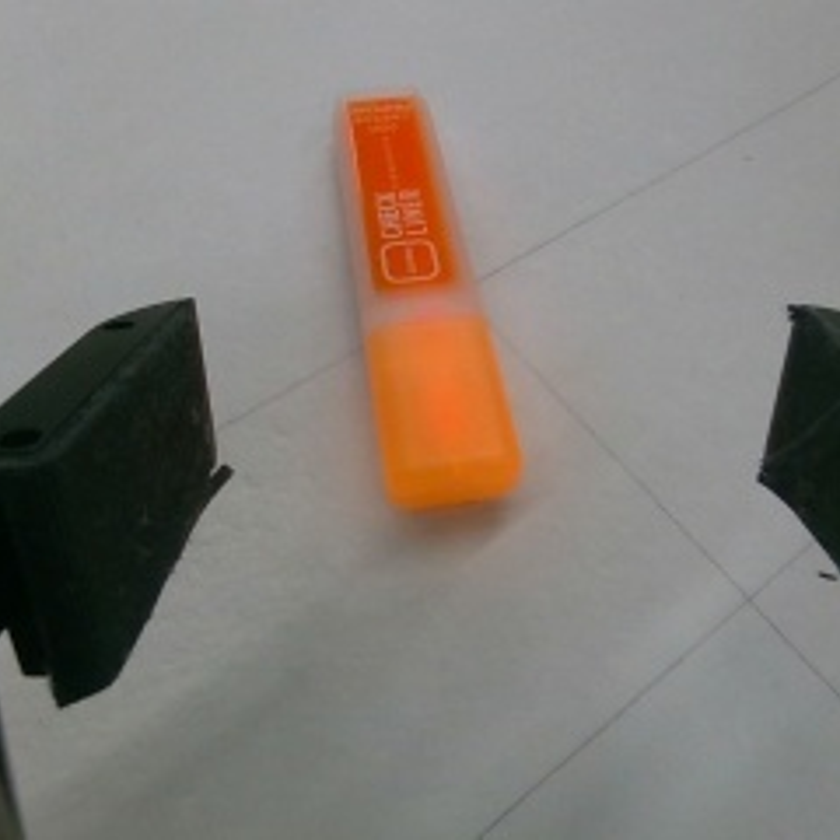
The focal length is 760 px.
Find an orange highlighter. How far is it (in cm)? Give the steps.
Location: (442, 418)
Endpoints: (363, 308), (473, 289)
Size in pixels = sqrt((473 - 363)^2 + (308 - 289)^2) = 112 px
Actual size: about 2.3 cm
Depth = focal length * actual size / size in pixels = 760 * 2.3 / 112 = 15.6 cm
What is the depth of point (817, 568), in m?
0.151
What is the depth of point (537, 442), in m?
0.162
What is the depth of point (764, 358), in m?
0.176
